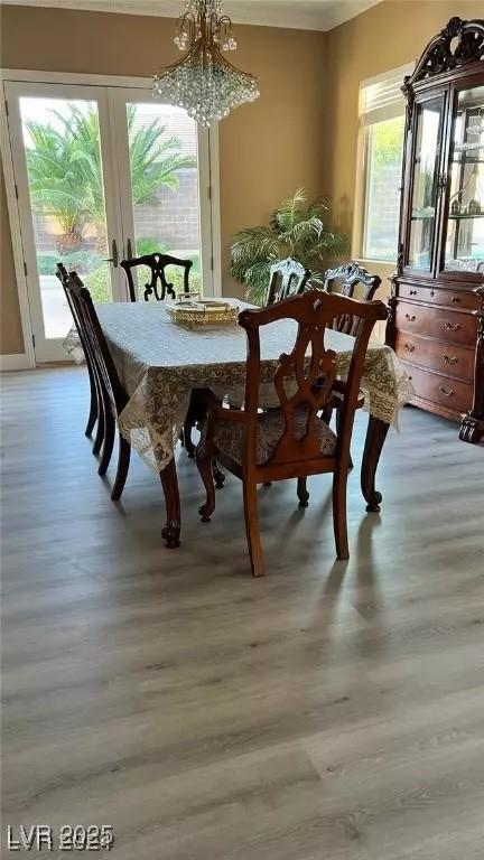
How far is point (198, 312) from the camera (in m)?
3.010
